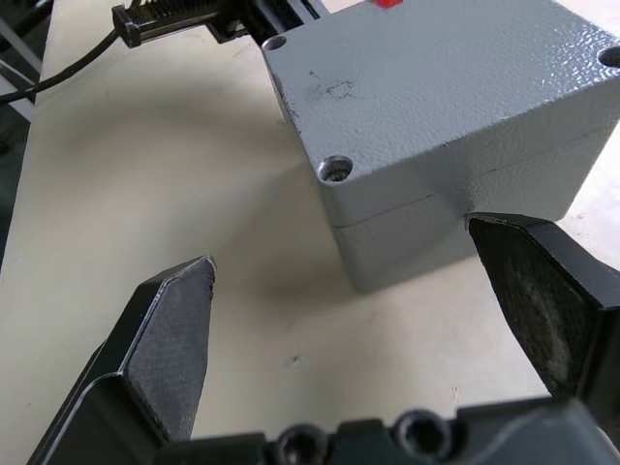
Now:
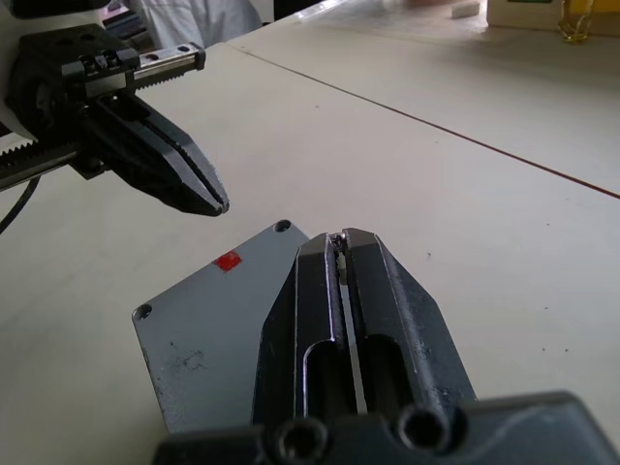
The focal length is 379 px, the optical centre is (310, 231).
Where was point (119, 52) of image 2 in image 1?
out of view
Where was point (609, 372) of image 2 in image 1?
out of view
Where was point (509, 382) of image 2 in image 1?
out of view
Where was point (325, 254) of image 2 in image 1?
on the gripper
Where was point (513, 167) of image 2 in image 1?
out of view
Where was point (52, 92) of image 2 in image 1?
out of view
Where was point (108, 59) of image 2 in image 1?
out of view
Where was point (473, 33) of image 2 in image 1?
out of view
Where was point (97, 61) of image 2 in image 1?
out of view
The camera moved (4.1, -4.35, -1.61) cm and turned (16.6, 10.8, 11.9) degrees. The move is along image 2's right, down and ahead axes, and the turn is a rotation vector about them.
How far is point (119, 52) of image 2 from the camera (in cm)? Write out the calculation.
Match in image 1: out of view, so can't triangulate
Estimated depth: about 15.6 cm
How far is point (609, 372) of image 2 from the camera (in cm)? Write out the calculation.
Match in image 1: out of view, so can't triangulate
Estimated depth: about 14.9 cm
